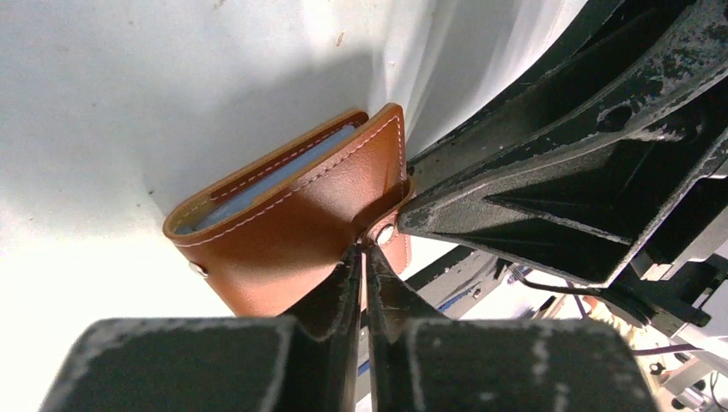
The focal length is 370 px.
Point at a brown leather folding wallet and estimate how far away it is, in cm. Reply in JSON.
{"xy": [263, 231], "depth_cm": 10.9}
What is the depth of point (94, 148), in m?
0.081
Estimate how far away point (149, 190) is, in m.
0.095
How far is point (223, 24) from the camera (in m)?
0.084
